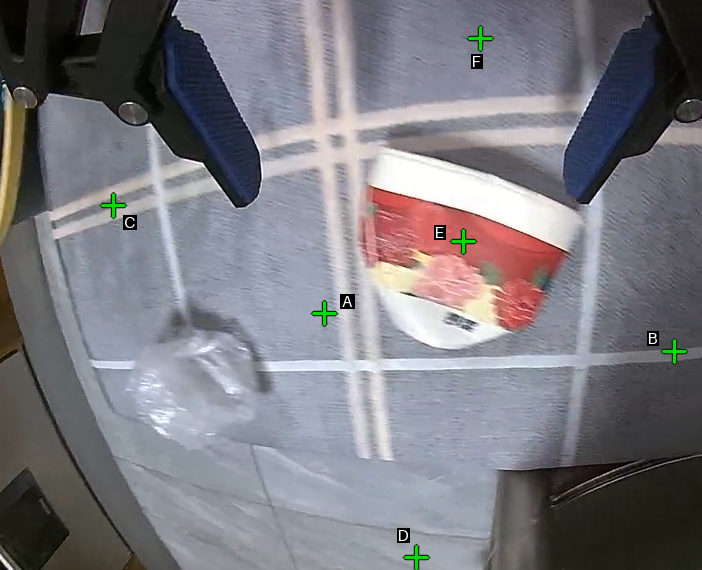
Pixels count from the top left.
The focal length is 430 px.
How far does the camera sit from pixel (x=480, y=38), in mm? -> 163 millimetres
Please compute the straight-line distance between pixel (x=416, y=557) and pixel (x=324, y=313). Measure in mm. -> 627 millimetres
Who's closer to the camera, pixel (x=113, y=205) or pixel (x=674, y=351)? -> pixel (x=674, y=351)
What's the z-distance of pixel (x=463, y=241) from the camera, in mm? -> 171 millimetres
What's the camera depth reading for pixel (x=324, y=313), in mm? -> 239 millimetres
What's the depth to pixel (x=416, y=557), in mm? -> 638 millimetres
